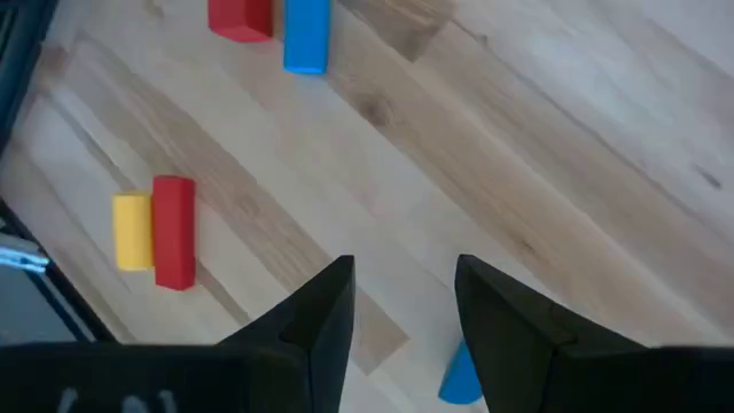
If a flashlight at the yellow cylinder @ [131, 202] were aimed straight at the blue block @ [314, 45], which way across the photo would its beam point, right or left? right
Suppose the robot is aiming for the yellow cylinder @ [131, 202] but is positioned above the blue block @ [314, 45] by mistake. To fix this, should it move left or right? left
